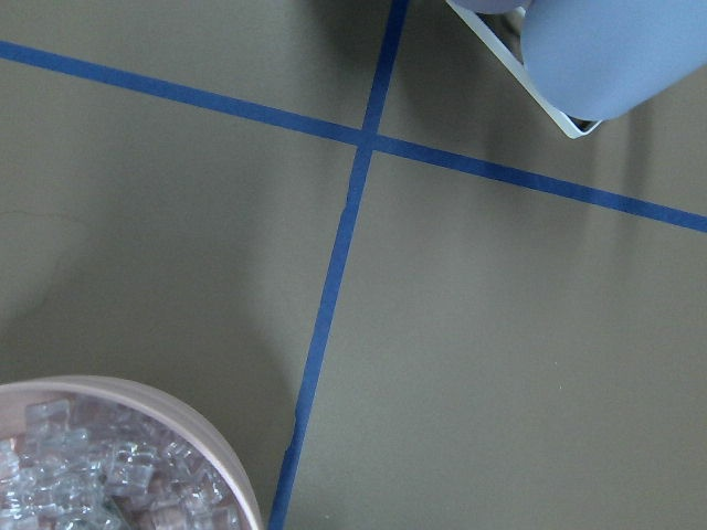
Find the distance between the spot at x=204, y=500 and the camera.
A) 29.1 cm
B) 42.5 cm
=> A
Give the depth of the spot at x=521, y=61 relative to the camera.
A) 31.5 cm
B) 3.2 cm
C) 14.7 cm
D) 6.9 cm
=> A
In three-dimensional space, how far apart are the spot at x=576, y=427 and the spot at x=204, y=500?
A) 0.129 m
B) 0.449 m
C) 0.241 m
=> C
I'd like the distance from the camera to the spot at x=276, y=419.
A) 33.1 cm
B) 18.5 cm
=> A
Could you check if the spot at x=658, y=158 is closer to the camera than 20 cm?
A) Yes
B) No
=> B
